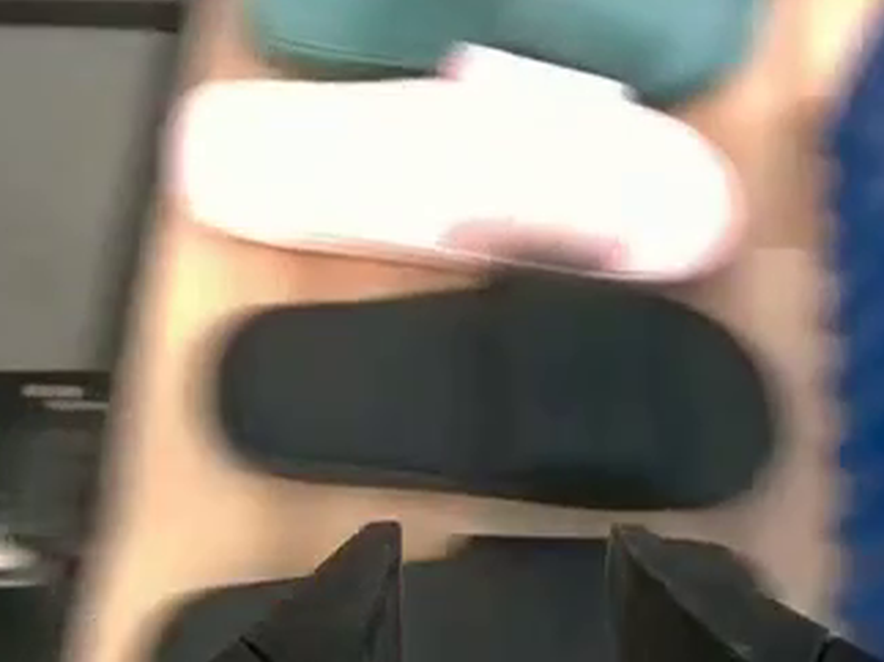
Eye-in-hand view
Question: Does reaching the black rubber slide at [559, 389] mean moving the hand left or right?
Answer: right

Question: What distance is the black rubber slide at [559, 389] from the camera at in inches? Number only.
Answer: 14.3

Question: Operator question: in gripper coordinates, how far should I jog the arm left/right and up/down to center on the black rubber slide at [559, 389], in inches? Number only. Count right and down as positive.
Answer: [1.5, 2.5]

